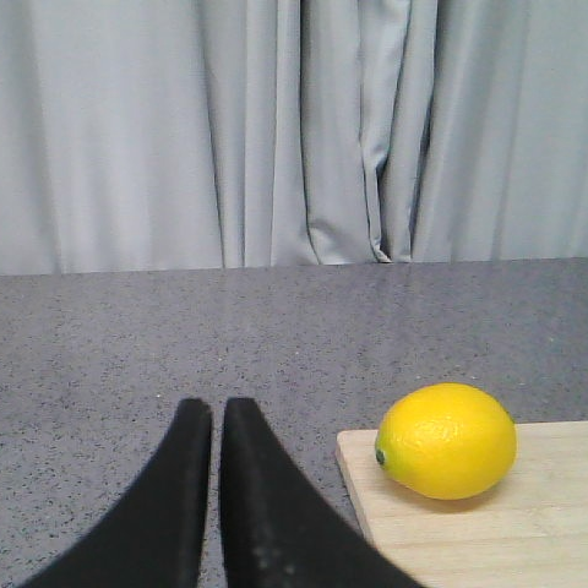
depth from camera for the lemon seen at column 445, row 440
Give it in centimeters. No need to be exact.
34 cm.
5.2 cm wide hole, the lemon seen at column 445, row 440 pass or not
Nope.
